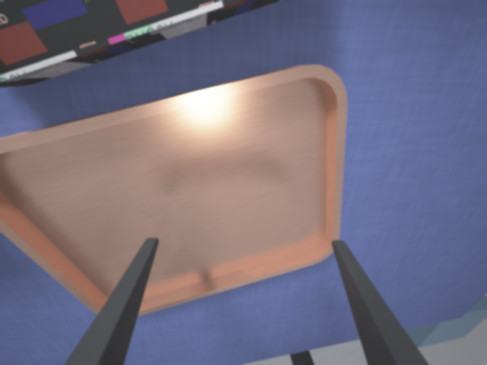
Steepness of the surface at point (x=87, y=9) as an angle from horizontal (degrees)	0 degrees
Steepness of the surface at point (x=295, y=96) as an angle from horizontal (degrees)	0 degrees
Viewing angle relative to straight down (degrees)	30 degrees
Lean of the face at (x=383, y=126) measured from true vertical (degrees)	90 degrees
